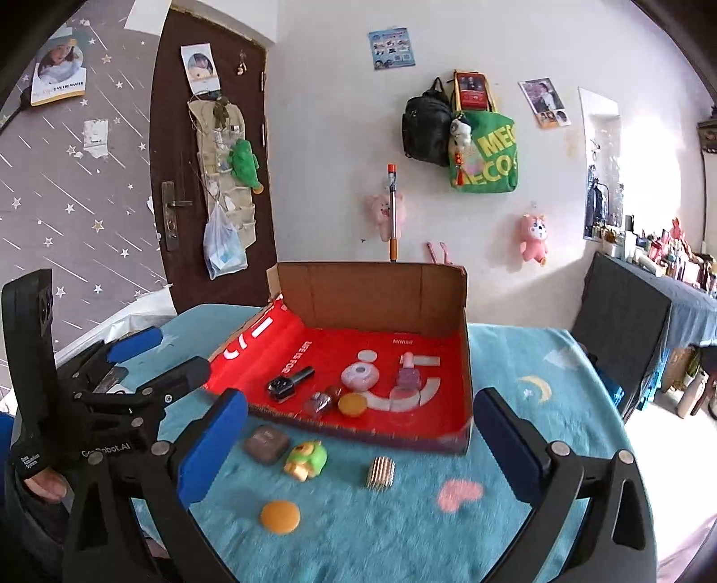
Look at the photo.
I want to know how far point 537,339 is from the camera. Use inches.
18.0 inches

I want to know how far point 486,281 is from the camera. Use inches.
51.7 inches

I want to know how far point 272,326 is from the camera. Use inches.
19.6 inches

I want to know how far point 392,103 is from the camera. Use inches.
41.2 inches

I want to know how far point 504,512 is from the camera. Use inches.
7.3 inches

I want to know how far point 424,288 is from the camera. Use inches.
17.9 inches

